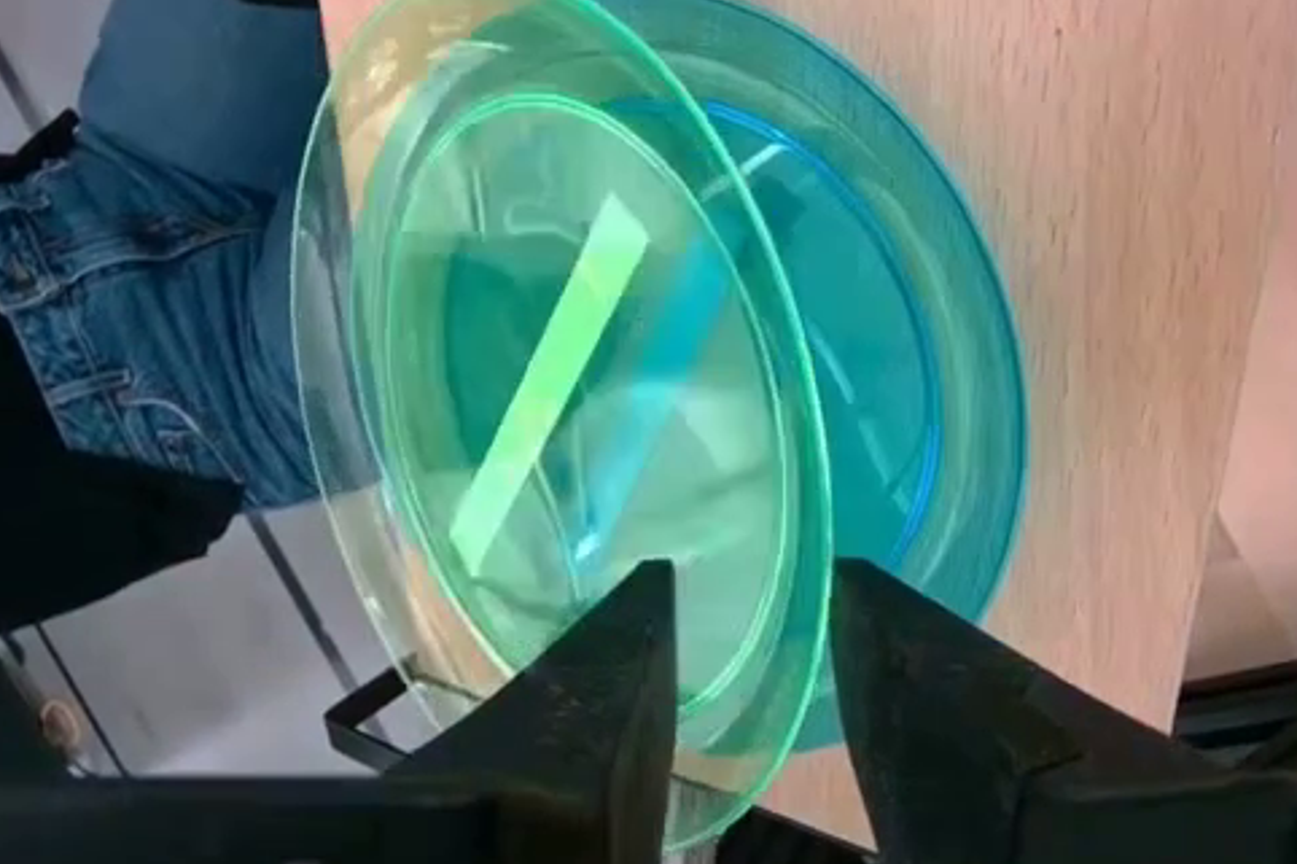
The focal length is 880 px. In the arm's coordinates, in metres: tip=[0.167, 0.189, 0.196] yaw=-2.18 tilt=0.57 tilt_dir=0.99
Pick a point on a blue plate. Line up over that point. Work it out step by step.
Blue plate: at (916, 410)
Where the gripper would land: (908, 451)
Gap right in the picture: about -0.001 m
Gap up in the picture: about 0.007 m
Picture right, in the arm's axes = (cos(yaw), sin(yaw)) = (cos(-2.18), sin(-2.18)) = (-0.572, -0.820)
Picture up, in the arm's axes = (-sin(yaw), cos(yaw)) = (0.820, -0.572)
Move = gap right * picture right + gap up * picture up = -0.001 * (-0.572, -0.820) + 0.007 * (0.820, -0.572) = (0.006, -0.003) m
Goal = tip + move = (0.167, 0.189) + (0.006, -0.003) = (0.173, 0.186) m
Distance to move = sqrt(0.006^2 + (-0.003)^2) = 0.007 m
Lined up already (within 0.02 m)? 0.007 < 0.02, so yes
